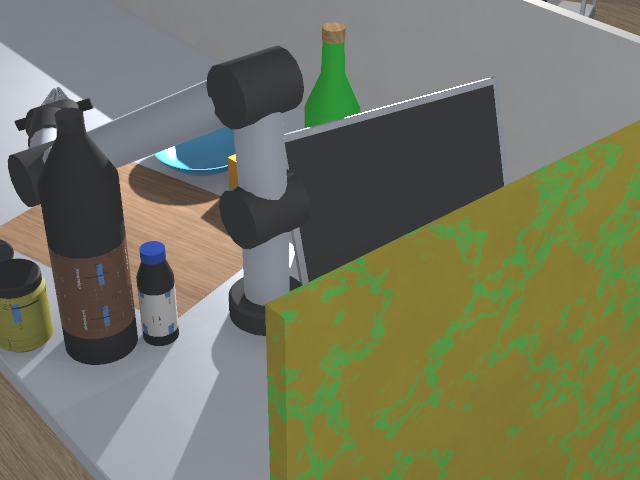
Estimate the real-world distance between the jar located at (23, 306) and the spot at (410, 384). Report lengths in meters. No need to be exact. Number only. 0.6
which one is more distant the spot at (234, 329) or the spot at (439, 466) spot at (234, 329)
depth of the spot at (19, 261) relative to the spot at (410, 384), how much more
Report lengths in meters. No need to be exact. Number only. 0.5
Let me know the depth of the jar located at (23, 306). Report lengths in meters. No need to be exact. Number only. 1.2
Estimate how far from the lens the bottle located at (157, 295) is. Report lengths in meters. No need to be exact. Number only. 1.2
